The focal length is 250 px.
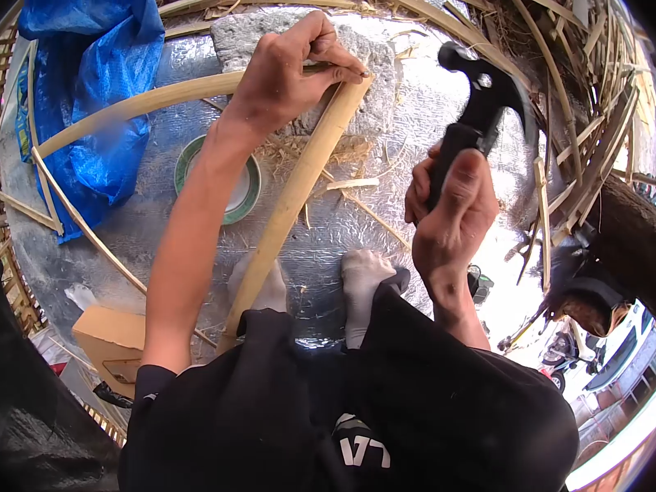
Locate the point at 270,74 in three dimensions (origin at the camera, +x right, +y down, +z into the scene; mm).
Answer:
(-42, -130, 155)

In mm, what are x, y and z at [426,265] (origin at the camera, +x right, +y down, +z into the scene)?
(78, 15, 189)

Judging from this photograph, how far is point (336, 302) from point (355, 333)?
69 mm

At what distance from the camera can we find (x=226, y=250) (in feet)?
1.28

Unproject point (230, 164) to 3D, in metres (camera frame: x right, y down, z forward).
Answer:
(-0.085, -0.071, 0.200)

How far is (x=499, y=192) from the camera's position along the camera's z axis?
407 mm

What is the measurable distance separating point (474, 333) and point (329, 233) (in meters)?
0.26

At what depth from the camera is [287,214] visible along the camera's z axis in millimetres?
291

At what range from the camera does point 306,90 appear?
188mm

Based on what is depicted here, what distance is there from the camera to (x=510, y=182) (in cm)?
40.1

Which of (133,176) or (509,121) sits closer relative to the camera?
(133,176)

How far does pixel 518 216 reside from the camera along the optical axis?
0.45 meters

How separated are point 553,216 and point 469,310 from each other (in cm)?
51.5

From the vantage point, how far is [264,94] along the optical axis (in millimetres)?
170

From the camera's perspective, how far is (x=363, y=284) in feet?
1.35

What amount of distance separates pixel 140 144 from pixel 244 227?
20.6cm

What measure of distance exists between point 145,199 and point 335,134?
0.33 meters

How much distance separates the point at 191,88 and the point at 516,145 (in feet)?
1.80

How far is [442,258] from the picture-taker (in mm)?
175
